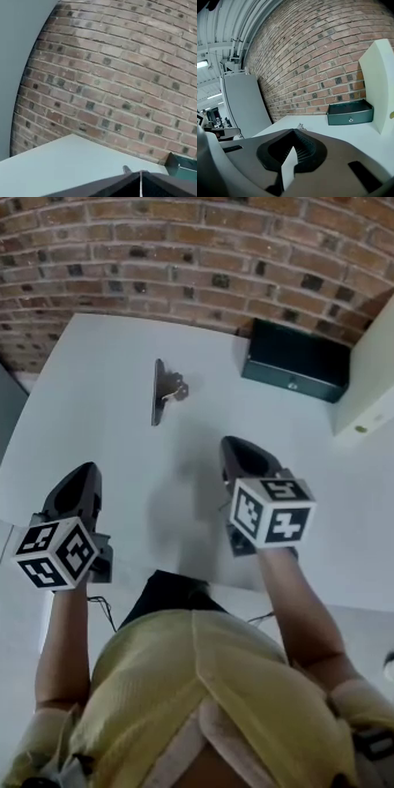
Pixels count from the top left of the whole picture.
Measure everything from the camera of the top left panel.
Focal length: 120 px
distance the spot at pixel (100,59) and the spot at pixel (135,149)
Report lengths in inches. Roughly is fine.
The distance is about 19 in.
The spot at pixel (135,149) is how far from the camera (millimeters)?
530 mm or so.
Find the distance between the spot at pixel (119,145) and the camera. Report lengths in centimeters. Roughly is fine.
About 56 cm.
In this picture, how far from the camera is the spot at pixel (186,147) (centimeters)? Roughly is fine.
About 45 cm from the camera.
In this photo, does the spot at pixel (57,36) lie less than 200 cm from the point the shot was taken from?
yes
